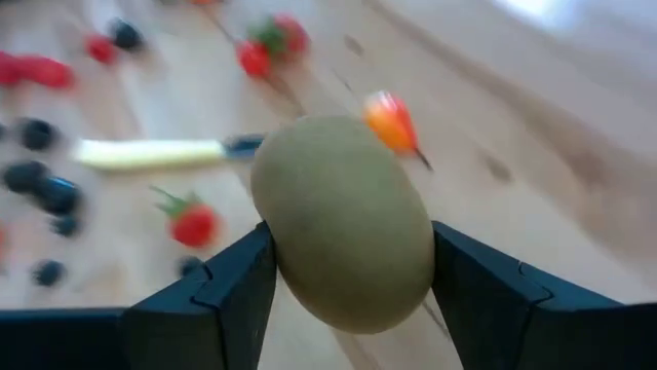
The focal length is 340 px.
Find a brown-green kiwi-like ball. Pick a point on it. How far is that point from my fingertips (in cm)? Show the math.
Where the fingertips would meet: pixel (358, 241), depth ≈ 10.9 cm
Brown-green kiwi-like ball: pixel (341, 207), depth ≈ 8.5 cm
Ahead = object depth − fingertip depth = 8.5 − 10.9 = -2.4 cm
Right of the fingertips ≈ -0.7 cm
Down from the fingertips ≈ -1.3 cm
Distance = √(ahead² + right² + down²) = √((-2.4)² + (-0.7)² + (-1.3)²) = 2.8 cm
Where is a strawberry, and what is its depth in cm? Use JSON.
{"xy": [192, 216], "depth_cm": 19.4}
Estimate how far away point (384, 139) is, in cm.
19.4
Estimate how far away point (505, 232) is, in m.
0.174
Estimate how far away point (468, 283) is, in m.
0.081
